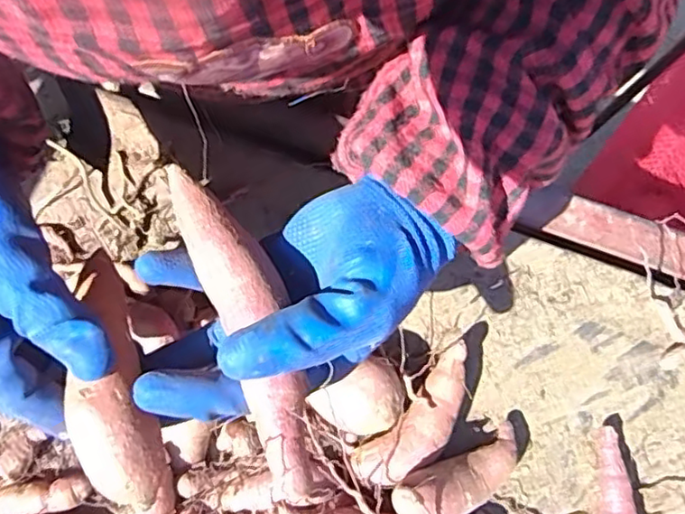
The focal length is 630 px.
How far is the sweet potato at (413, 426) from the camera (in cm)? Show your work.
Edges: (467, 348), (354, 473)
Actual span ≈ 10.8 cm
Apparent span = √((467 − 354)² + (473 − 348)²) = 169 px
Distance = focal length × actual span / apparent span = 630 × 10.8 / 169 = 40.3 cm
